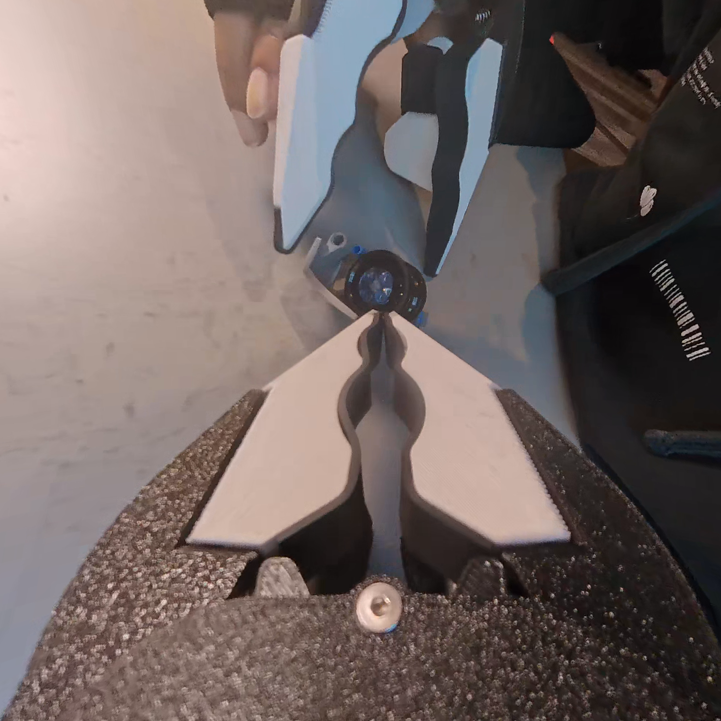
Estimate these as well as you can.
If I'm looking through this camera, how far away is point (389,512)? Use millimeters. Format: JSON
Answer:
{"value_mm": 157}
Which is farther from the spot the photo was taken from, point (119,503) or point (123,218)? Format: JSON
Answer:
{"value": "point (123,218)"}
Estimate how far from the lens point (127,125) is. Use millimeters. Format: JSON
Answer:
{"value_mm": 176}
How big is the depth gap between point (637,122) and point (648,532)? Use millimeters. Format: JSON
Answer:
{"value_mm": 307}
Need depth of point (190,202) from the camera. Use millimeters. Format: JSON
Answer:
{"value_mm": 174}
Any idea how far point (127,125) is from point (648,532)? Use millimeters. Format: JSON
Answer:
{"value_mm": 225}
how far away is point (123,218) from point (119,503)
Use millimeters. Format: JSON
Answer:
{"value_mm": 105}
